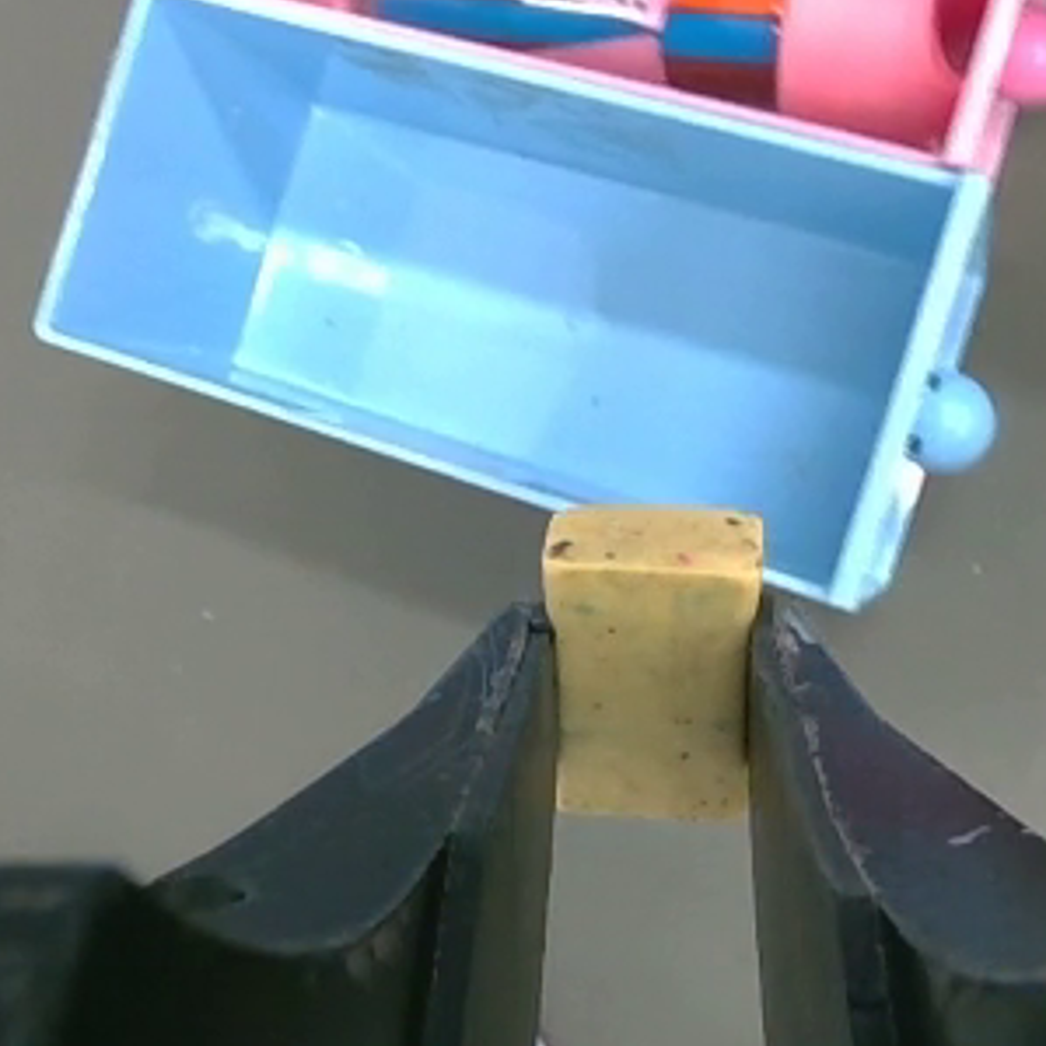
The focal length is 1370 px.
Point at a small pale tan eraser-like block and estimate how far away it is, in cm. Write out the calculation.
Location: (648, 585)
Edges: (652, 509), (652, 816)
Size in pixels = 816 - 509 = 307 px
Real size ~ 3.3 cm
Depth = focal length * real size / size in pixels = 1370 * 3.3 / 307 = 14.7 cm
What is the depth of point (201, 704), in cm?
32.6
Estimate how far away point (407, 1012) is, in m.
0.064
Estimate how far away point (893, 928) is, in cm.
6.6
